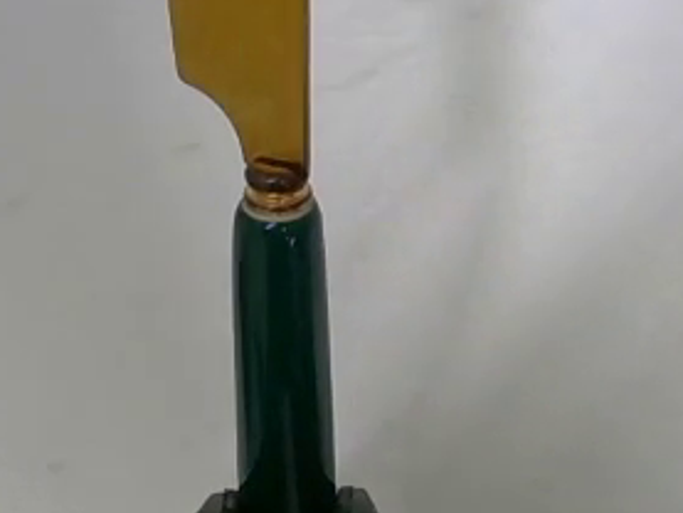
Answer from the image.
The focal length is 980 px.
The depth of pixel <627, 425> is 20.8 cm.
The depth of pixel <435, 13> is 20.8 cm.
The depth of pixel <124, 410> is 23.4 cm.
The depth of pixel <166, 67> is 22.2 cm.
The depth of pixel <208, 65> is 10.7 cm.
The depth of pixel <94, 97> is 22.6 cm.
